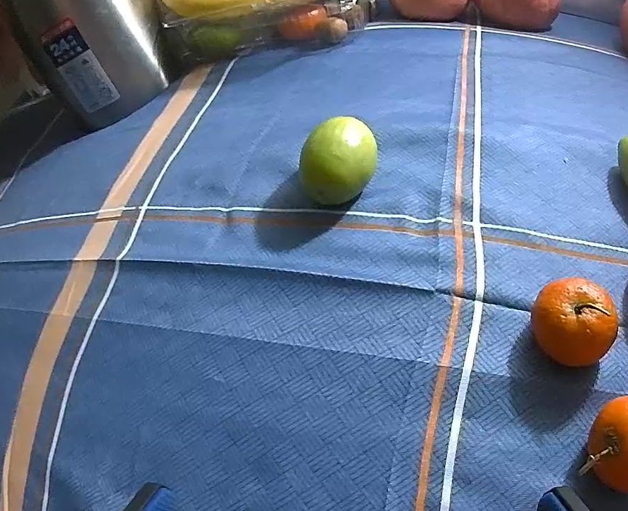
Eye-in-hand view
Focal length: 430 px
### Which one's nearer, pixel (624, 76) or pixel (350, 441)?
pixel (350, 441)

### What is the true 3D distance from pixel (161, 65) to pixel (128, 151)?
102 mm

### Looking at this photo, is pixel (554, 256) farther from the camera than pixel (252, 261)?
no

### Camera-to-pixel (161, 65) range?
360 mm

